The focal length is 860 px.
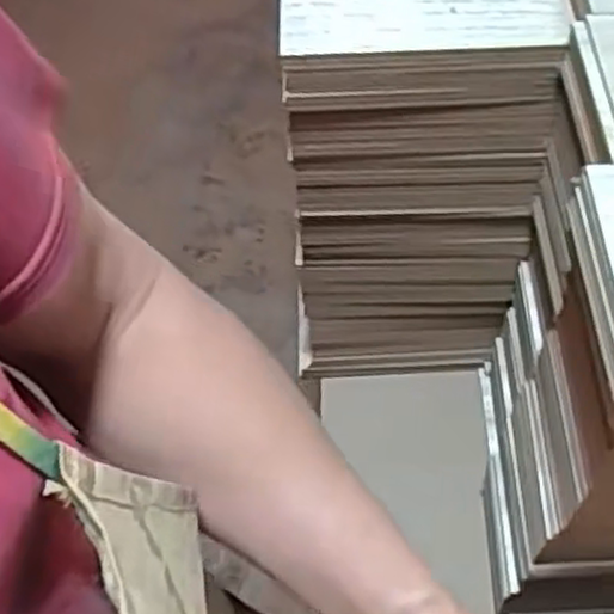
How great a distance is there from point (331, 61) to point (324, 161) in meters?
0.084

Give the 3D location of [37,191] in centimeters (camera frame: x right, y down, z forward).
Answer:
(-9.4, -4.1, 31.1)

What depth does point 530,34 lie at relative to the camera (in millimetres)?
438

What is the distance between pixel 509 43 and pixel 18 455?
1.047 feet

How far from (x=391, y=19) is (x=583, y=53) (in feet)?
0.344

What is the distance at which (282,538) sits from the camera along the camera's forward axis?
436mm

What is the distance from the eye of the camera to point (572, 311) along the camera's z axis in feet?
1.490

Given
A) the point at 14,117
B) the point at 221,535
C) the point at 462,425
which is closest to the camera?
the point at 14,117

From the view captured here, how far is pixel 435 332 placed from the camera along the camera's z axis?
712 millimetres

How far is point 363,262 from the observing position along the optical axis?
0.615 metres

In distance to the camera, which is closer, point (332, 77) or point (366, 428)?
point (332, 77)

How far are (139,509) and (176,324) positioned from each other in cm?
10.9

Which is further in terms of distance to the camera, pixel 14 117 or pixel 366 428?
pixel 366 428

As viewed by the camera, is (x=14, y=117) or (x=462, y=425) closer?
(x=14, y=117)

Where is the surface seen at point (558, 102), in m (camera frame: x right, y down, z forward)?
(0.142, -0.116, 0.465)

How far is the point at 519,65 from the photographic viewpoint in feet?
1.452

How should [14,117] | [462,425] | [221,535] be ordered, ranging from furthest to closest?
[462,425], [221,535], [14,117]

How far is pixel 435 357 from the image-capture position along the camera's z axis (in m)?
0.752

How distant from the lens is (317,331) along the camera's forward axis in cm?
70.7

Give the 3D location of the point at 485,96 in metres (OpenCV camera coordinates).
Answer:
(0.100, -0.118, 0.464)

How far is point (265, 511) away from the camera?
0.440 metres

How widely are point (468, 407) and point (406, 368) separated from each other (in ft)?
0.220

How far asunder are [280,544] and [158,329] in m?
0.123
